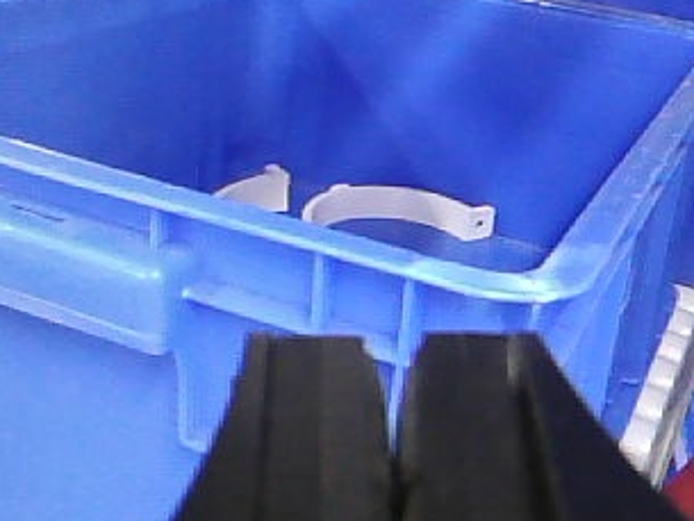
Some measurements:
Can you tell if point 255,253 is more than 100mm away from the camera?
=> yes
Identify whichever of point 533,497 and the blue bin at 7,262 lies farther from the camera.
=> the blue bin at 7,262
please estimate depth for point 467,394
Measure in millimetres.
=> 106mm
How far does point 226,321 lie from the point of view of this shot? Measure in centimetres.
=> 33.1cm
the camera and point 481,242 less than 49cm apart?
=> no
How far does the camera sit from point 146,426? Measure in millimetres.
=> 361mm
